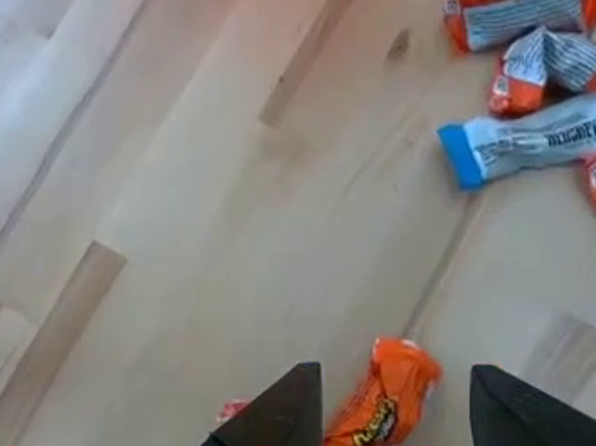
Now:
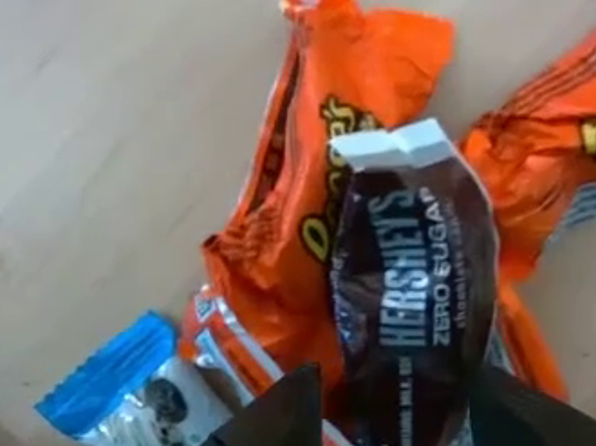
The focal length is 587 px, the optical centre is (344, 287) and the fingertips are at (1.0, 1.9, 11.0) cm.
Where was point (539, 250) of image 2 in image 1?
out of view
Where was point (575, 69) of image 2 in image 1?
[349, 407]
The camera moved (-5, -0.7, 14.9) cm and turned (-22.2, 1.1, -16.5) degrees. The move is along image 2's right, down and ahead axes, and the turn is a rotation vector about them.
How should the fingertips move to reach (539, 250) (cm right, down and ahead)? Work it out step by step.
In image 1: out of view, so can't triangulate
Depth ≈ 11.8 cm
Right of the camera = (x − centre x) × depth / focal length = (539 − 344) × 11.8 / 587 = 3.9 cm
Down from the camera = (y − centre y) × depth / focal length = (250 − 287) × 11.8 / 587 = -0.7 cm
From the fingertips = (right, down, depth) − fingertips = (3.9, -0.7, 11.8) − (1.0, 1.9, 11.0) = (2.9, -2.6, 0.8) cm
Is that point where the fingertips would close? no
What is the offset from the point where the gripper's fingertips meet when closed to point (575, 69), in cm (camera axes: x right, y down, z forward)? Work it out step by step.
In image 1: (349, 407)
Lens distortion: small
Without the rotation = (349, 407) rotated by (22.2, -1.1, 16.5) degrees = (336, 175)
Parallax in x = 336 − 575 = -239 px
Pixels from centre = 336 − 344 = -8 px
Depth = (focal length × move right − pixels from centre × move ahead) / parallax = (587 × (-5) − (-8) × 14.9) / (-239) = (-2935 − (-119.2)) / (-239) = -2815.8 / (-239) = 11.8 cm
Right of the camera = (x − centre x) × depth / focal length = (575 − 344) × 11.8 / 587 = 4.6 cm
Down from the camera = (y − centre y) × depth / focal length = (69 − 287) × 11.8 / 587 = -4.4 cm
From the fingertips = (right, down, depth) − fingertips = (4.6, -4.4, 11.8) − (1.0, 1.9, 11.0) = (3.6, -6.3, 0.8) cm
Is that point where the fingertips would close? no
